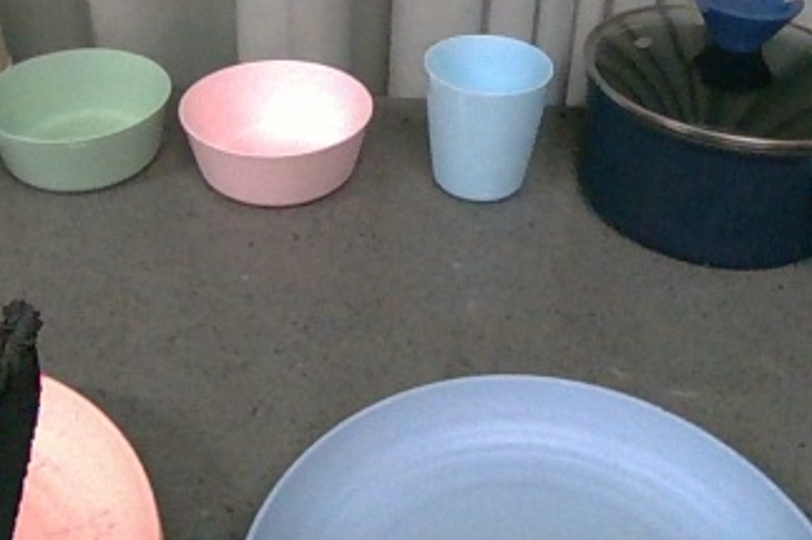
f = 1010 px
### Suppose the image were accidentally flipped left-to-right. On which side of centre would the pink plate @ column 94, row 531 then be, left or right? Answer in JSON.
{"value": "right"}

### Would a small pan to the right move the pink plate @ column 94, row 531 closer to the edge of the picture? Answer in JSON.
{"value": "yes"}

